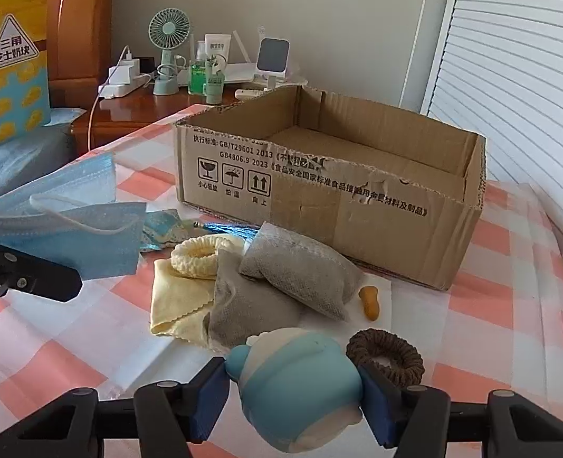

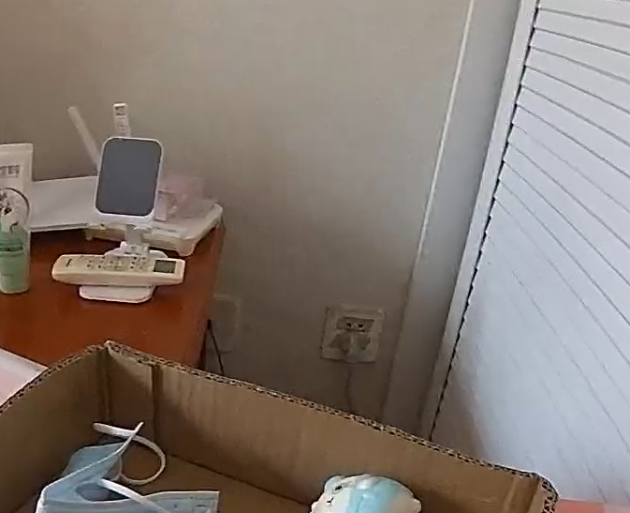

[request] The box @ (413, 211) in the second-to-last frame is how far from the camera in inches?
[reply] 10 in from the camera.
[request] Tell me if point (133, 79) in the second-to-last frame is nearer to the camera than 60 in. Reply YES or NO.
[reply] YES
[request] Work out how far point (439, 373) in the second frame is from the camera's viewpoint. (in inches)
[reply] It's roughly 39 in from the lens.
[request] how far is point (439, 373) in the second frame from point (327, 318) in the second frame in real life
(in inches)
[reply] Straight line: 7 in.
